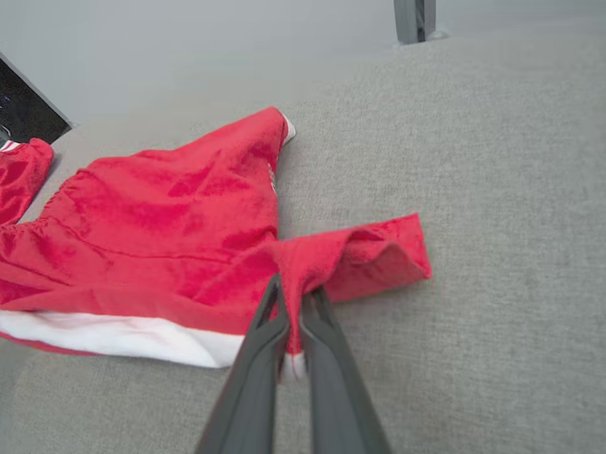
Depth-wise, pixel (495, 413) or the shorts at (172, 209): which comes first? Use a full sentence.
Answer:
Out of pixel (495, 413) and the shorts at (172, 209), closest to the camera is pixel (495, 413).
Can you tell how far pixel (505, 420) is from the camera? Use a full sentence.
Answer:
Pixel (505, 420) lies at roughly 11.5 cm from the camera.
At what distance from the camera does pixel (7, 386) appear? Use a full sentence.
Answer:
The camera depth at pixel (7, 386) is 21.9 cm.
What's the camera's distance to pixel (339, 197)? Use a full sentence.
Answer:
The distance between the lens and pixel (339, 197) is 21.2 cm.
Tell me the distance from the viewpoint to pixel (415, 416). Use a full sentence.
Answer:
The estimated depth of pixel (415, 416) from the camera is 12.5 cm.
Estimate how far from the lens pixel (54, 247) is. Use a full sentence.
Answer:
Pixel (54, 247) sits 20.2 cm from the camera.
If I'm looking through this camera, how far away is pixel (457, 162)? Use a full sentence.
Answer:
Pixel (457, 162) sits 20.0 cm from the camera.
